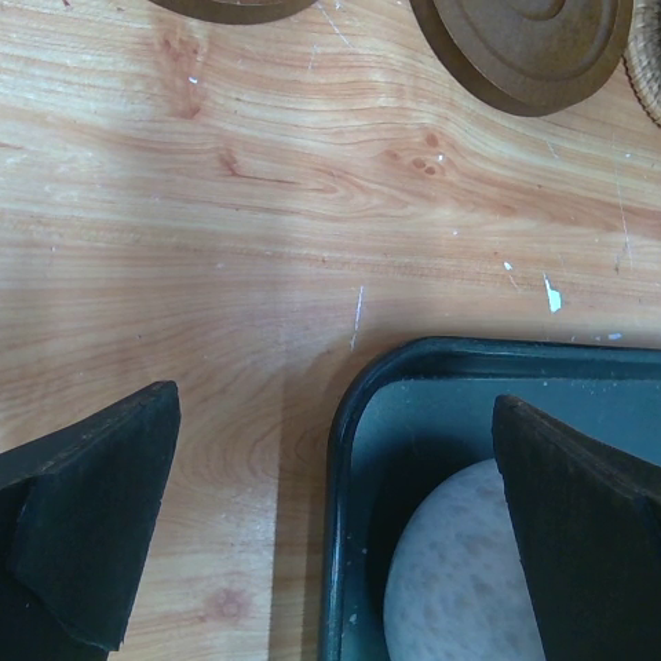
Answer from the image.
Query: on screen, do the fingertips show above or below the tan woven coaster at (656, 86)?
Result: Below.
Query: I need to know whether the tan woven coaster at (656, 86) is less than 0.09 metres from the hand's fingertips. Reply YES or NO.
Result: NO.
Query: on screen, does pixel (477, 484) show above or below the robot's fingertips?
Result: Below.
